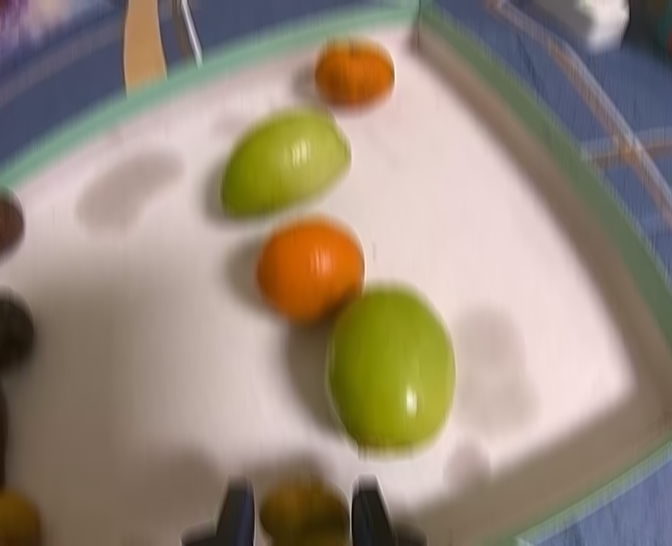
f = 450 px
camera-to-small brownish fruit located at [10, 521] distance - 11.5 cm.
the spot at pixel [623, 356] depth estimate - 14.6 cm.
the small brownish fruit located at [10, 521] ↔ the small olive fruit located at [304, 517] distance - 11.5 cm.
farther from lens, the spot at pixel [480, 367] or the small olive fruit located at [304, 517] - The spot at pixel [480, 367].
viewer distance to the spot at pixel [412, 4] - 20.7 cm.
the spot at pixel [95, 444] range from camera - 14.5 cm.
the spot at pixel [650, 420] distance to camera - 13.4 cm.
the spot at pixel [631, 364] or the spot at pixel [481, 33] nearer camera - The spot at pixel [631, 364].
